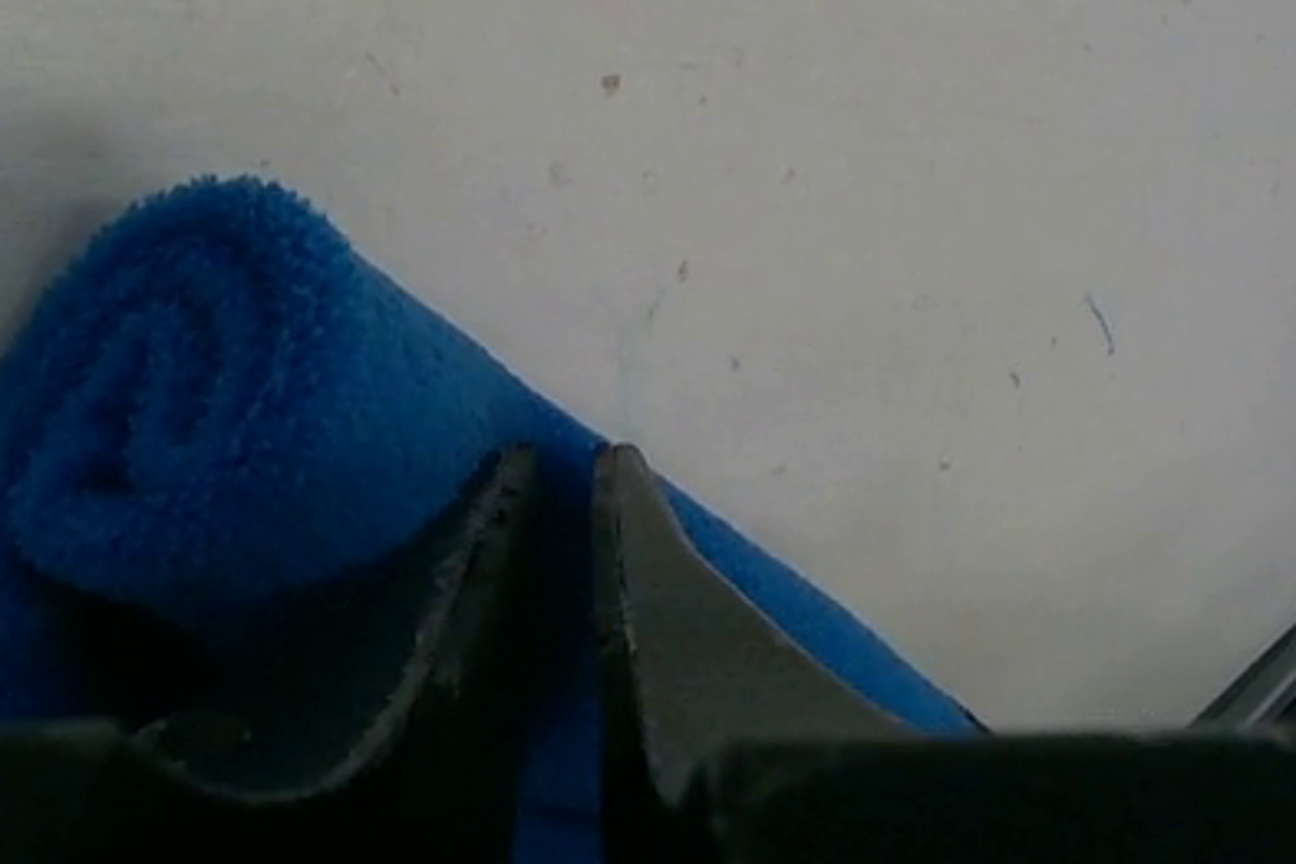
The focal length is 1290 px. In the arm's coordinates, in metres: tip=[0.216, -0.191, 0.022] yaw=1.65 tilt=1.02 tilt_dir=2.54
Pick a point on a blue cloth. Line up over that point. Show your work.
Blue cloth: at (229, 413)
Spot straight below the gripper: (563, 463)
Offset right in the image ≈ -0.048 m
Offset up in the image ≈ 0.016 m
Image right, in the arm's axes = (cos(yaw), sin(yaw)) = (cos(1.65), sin(1.65)) = (-0.079, 0.997)
Image up, in the arm's axes = (-sin(yaw), cos(yaw)) = (-0.997, -0.079)
Move = offset right · image right + offset up · image up = -0.048 · (-0.079, 0.997) + 0.016 · (-0.997, -0.079) = (-0.012, -0.049) m
New position = tip + move = (0.216, -0.191) + (-0.012, -0.049) = (0.204, -0.240) m
Length of the move = √((-0.012)² + (-0.049)²) = 0.050 m
Lined up before moving (within 0.02 m)? 0.050 ≥ 0.02, so no
